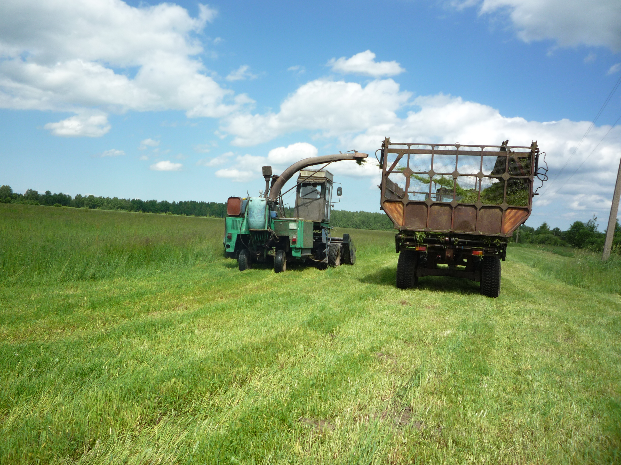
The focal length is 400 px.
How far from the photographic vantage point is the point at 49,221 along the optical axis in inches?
591

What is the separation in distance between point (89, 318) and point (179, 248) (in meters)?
7.43

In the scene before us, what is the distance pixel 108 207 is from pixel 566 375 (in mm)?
69076

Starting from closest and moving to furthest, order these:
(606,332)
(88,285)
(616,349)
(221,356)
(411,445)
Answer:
(411,445) < (221,356) < (616,349) < (606,332) < (88,285)

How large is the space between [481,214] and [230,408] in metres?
7.07

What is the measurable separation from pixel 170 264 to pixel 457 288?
7.75m

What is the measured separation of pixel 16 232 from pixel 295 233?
6.72 m

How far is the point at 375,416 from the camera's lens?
114 inches

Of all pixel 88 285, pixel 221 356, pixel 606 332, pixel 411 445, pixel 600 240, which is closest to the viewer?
pixel 411 445

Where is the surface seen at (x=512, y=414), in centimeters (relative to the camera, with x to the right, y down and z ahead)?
(150, 136, 298)

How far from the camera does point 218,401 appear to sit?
2.98 metres

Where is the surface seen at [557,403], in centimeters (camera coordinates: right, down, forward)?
(196, 136, 319)

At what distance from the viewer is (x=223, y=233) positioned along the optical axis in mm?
19297

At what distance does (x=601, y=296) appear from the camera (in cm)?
999

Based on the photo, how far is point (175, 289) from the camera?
790cm

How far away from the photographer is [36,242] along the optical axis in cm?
891

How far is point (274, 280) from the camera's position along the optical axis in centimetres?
982

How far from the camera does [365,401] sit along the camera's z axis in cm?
306

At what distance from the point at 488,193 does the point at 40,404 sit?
8.18 metres

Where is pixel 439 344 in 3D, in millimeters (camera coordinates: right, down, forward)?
(1490, 1294, 4629)

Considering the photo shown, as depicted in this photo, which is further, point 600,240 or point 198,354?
point 600,240

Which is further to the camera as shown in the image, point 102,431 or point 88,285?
point 88,285

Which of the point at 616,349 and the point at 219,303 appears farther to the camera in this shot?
the point at 219,303
